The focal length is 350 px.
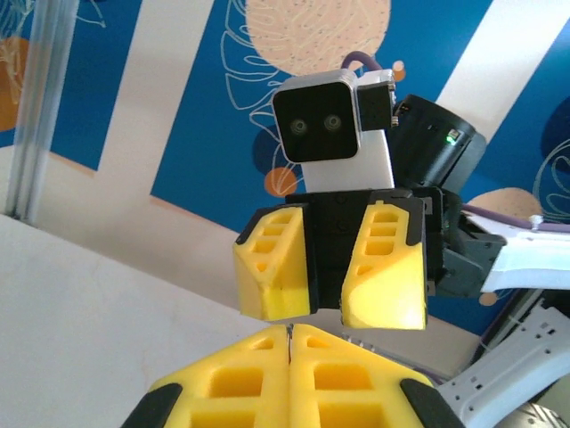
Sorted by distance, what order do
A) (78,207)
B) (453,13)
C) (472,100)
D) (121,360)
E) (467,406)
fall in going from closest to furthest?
1. (467,406)
2. (121,360)
3. (453,13)
4. (472,100)
5. (78,207)

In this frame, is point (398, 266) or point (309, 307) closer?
point (398, 266)

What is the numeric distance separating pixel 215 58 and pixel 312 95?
0.50 m

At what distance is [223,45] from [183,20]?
0.250 ft

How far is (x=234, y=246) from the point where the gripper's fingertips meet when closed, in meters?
0.07

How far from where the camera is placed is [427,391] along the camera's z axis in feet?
0.20

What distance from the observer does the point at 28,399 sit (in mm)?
402

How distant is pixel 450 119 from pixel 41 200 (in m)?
0.78

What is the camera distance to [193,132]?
0.65 m

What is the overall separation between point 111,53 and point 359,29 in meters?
0.43

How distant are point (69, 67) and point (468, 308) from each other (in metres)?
0.92

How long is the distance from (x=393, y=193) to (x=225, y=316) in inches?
22.18

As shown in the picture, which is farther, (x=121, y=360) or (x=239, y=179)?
(x=239, y=179)

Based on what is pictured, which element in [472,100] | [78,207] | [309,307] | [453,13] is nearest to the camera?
[309,307]

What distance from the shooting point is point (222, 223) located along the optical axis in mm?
709

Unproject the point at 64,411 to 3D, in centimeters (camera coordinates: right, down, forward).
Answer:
(-25.8, 23.1, 40.5)

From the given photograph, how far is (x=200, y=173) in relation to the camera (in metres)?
0.68

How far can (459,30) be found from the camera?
0.57 metres

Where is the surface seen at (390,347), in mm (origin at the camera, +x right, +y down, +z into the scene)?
(237, 302, 788)

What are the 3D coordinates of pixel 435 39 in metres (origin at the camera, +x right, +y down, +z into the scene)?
(0.251, -0.290, 0.580)

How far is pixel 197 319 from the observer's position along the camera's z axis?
63.0 cm

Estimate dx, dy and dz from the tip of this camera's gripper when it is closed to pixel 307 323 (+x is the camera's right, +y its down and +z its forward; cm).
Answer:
(4.8, 21.0, 68.9)

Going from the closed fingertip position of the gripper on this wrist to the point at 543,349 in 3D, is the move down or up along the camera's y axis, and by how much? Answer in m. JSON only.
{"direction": "down", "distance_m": 0.116}

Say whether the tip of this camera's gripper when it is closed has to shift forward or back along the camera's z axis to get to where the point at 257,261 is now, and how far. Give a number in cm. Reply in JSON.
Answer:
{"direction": "forward", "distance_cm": 5.3}

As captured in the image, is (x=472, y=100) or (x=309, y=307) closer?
(x=309, y=307)

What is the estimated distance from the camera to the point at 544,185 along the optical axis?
2.134 feet

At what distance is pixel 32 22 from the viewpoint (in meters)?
0.57
